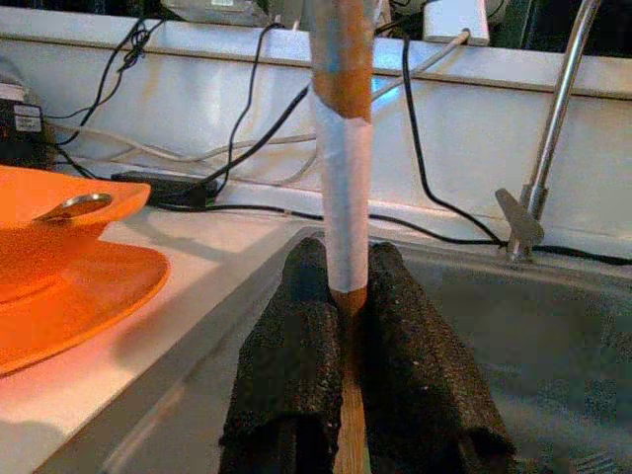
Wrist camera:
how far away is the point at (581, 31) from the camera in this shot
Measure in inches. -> It's about 15.8 in away.
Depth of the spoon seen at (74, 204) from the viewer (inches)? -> 7.3 in, roughly.
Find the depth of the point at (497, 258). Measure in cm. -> Maybe 46.1 cm.
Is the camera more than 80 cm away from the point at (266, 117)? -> no
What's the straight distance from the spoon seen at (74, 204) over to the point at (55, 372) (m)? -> Just about 0.078 m.
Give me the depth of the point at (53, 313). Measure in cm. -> That's 21.9 cm.
